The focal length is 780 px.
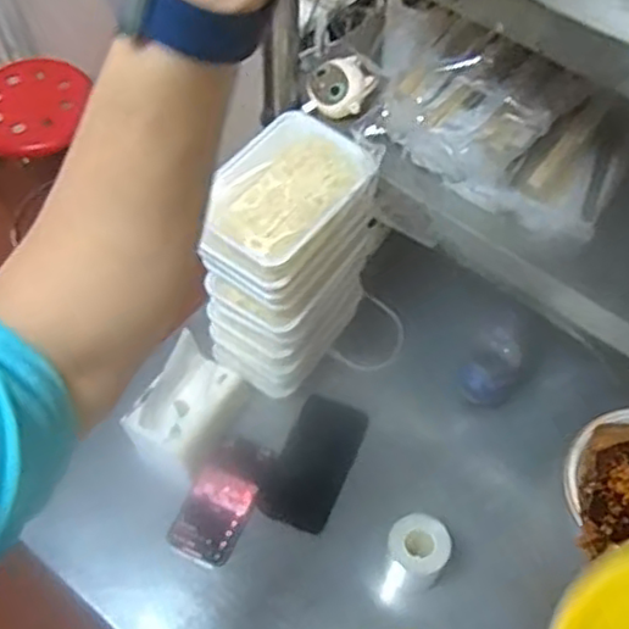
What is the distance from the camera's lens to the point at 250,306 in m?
0.796

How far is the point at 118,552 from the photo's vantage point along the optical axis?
0.822 m

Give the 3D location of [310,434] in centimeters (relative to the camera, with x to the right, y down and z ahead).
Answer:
(-0.5, 13.8, 88.8)

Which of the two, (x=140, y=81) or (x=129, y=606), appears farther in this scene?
(x=129, y=606)

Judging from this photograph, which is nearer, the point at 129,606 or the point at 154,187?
the point at 154,187

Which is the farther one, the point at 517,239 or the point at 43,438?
the point at 517,239

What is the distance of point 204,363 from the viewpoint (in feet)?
2.820

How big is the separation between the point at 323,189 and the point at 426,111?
0.117m

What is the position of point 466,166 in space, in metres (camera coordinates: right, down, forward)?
(0.139, -0.135, 0.731)

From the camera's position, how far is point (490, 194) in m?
0.737

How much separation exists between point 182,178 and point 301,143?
45.6 cm

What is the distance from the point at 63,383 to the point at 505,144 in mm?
487

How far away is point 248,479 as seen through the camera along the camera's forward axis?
2.873ft

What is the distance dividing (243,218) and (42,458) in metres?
0.396

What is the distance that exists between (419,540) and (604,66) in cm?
44.9

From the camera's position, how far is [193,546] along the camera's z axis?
817 mm

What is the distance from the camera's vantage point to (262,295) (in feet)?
2.478

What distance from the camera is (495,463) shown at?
0.885 metres

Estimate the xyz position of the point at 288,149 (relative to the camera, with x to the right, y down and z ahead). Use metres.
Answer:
(-0.026, -0.158, 0.763)

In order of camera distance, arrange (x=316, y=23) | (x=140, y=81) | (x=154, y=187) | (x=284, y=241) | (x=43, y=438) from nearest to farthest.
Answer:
(x=140, y=81) < (x=154, y=187) < (x=43, y=438) < (x=284, y=241) < (x=316, y=23)

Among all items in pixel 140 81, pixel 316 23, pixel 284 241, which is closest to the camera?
pixel 140 81

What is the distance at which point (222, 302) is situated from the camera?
2.695 feet

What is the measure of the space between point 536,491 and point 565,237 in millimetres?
293
